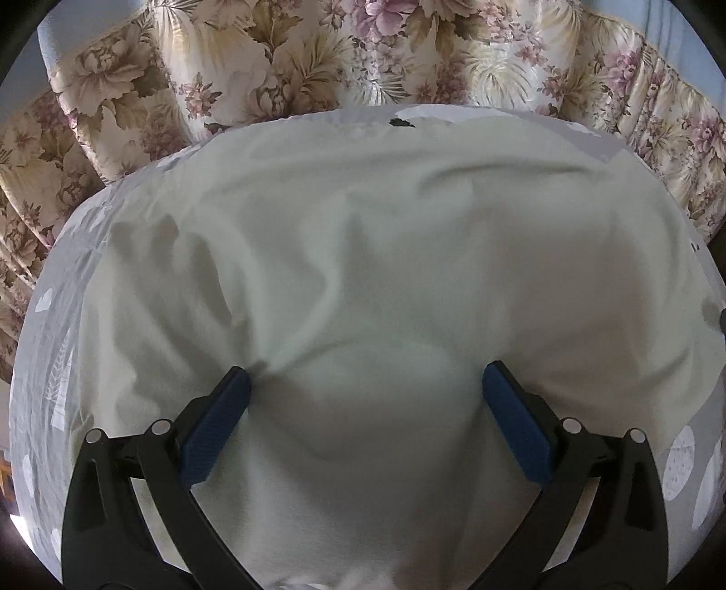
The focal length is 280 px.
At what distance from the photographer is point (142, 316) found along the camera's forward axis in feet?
0.332

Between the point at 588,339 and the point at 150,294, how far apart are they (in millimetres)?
208

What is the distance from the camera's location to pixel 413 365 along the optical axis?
100mm

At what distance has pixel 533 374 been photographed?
0.313ft

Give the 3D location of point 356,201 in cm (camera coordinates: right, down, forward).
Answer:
(-0.3, -3.9, 11.7)

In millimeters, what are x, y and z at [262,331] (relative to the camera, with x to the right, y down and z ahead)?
(-41, 16, 108)

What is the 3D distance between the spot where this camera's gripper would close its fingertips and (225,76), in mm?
352

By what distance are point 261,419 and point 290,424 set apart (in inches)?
0.48

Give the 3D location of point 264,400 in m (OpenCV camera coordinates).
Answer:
(-0.038, 0.042, 0.098)

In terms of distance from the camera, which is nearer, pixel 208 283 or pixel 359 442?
pixel 359 442

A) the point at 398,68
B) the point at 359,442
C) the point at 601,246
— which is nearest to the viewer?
the point at 359,442

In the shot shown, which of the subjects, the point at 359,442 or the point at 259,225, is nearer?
the point at 359,442

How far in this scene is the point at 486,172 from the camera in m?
0.122

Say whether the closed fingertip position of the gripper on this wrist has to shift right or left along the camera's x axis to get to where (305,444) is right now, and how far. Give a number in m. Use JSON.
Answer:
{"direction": "left", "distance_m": 0.021}

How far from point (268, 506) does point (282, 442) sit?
2.7 cm

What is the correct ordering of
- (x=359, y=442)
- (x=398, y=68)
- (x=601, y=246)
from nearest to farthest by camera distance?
1. (x=359, y=442)
2. (x=601, y=246)
3. (x=398, y=68)

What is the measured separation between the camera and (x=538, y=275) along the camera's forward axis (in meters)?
0.109

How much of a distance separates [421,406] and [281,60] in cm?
43.1

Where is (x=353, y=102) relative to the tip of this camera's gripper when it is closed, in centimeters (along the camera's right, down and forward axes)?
(-1.5, -33.2, 24.1)

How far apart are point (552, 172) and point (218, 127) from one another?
370 millimetres

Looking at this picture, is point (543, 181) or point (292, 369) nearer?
point (292, 369)

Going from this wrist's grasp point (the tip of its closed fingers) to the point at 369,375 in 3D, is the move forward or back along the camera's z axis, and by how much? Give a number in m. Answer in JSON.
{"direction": "back", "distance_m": 0.031}

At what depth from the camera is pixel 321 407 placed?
0.095 metres

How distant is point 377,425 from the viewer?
0.297 feet

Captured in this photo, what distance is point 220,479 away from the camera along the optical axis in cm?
7.9

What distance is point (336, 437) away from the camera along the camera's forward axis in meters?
0.089

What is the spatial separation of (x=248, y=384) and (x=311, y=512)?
5.4 centimetres
